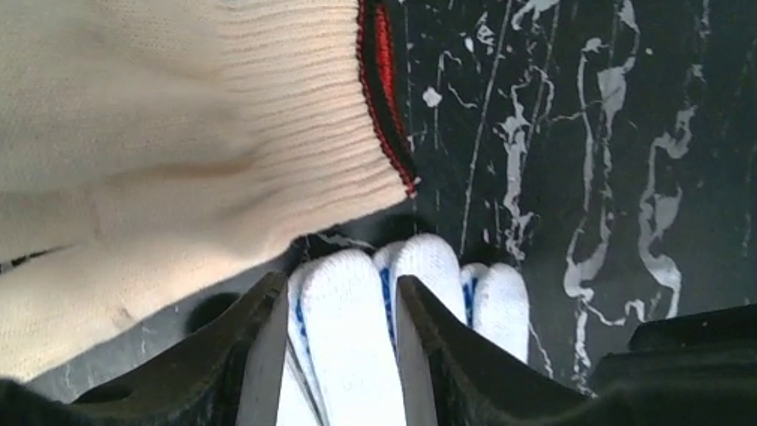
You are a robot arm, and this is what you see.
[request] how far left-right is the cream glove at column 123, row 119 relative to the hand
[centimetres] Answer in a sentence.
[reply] The left/right gap between the gripper fingers and the cream glove at column 123, row 119 measures 5.8 centimetres left.
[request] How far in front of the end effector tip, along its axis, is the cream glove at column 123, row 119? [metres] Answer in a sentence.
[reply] Along the tool axis, the cream glove at column 123, row 119 sits beyond the tool tip by 0.036 metres.
